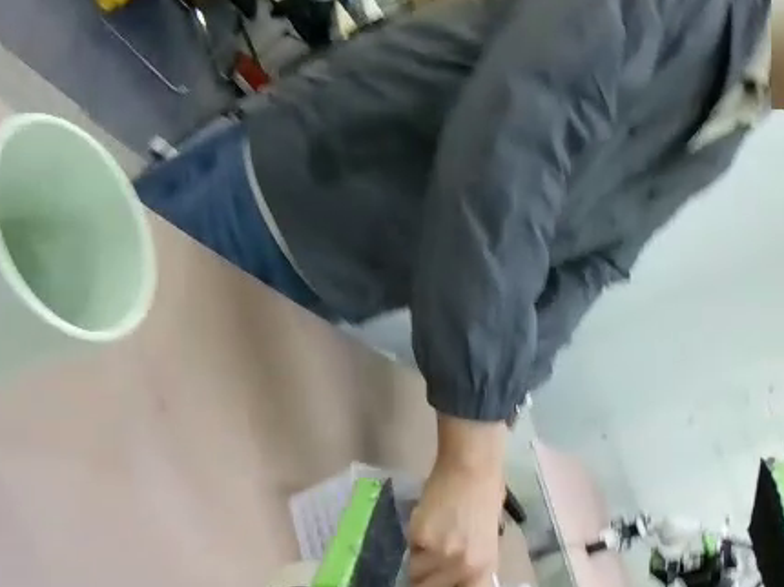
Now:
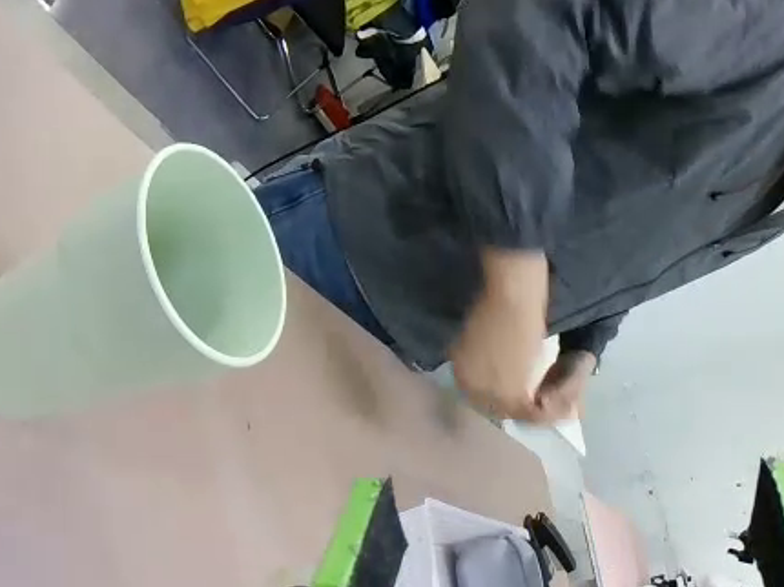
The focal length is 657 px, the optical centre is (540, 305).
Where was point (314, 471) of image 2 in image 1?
[233, 444]
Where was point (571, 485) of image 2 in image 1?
[521, 435]
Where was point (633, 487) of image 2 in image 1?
[585, 431]
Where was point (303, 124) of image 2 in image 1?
[224, 93]
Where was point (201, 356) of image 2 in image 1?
[61, 334]
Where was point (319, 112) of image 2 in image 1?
[239, 77]
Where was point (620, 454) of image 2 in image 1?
[569, 399]
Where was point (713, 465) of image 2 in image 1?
[663, 403]
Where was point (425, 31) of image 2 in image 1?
out of view
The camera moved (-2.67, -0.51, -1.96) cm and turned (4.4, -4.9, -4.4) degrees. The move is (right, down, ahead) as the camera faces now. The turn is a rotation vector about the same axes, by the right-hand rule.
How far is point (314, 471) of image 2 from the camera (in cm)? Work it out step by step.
Match in image 1: (233, 444)
Lens distortion: too large to triangulate
Depth ≈ 51.3 cm
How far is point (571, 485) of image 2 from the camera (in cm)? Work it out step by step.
Match in image 1: (521, 435)
Lens distortion: small
Without the rotation = (521, 435) rotated by (-4.4, 4.9, 4.4) degrees = (565, 489)
Disparity in x = 565 − 571 = -6 px, too small to triangulate
Depth ≈ 211.4 cm
